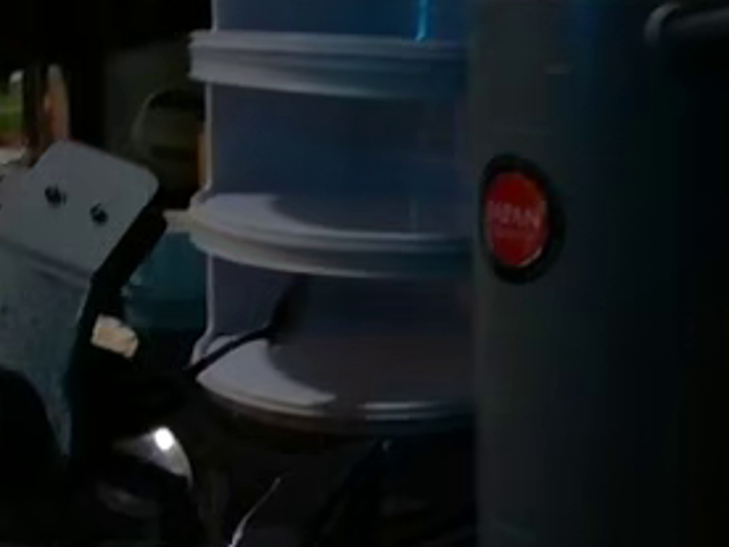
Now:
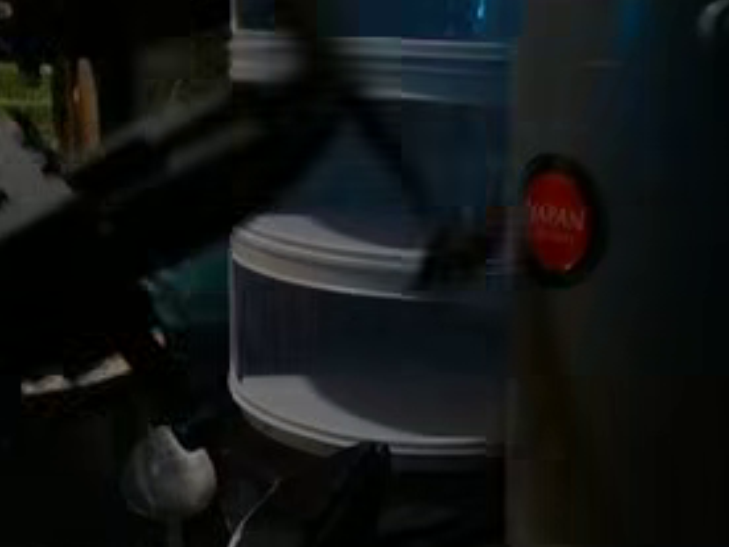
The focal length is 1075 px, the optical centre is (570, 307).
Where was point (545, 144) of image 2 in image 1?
[503, 144]
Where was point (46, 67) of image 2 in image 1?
[17, 74]
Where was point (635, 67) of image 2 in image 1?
[590, 70]
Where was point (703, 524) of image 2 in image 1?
[663, 508]
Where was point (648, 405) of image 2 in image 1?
[608, 394]
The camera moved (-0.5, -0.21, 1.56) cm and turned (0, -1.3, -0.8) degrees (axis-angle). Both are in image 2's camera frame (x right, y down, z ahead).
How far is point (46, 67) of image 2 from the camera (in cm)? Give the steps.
In image 1: (17, 74)
Lens distortion: small
With the camera's turn undone = (17, 74) rotated by (0, 1.3, 0.8) degrees = (51, 69)
Shift in x = 51 - 46 = 5 px, too small to triangulate
Depth by eye ~ 78.9 cm
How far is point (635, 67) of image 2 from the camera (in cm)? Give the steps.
In image 1: (590, 70)
Lens distortion: small
With the camera's turn undone = (590, 70) rotated by (0, 1.3, 0.8) degrees = (618, 70)
Shift in x = 618 - 635 = -17 px
Pixels from centre = 618 - 570 = 48 px
Depth = (focal length * move right - pixels from centre * move ahead) / shift = (1075 * (-0.5) - 48 * 1.56) / (-17) = (-537.5 - 74.88) / (-17) = -612.38 / (-17) = 36.0 cm
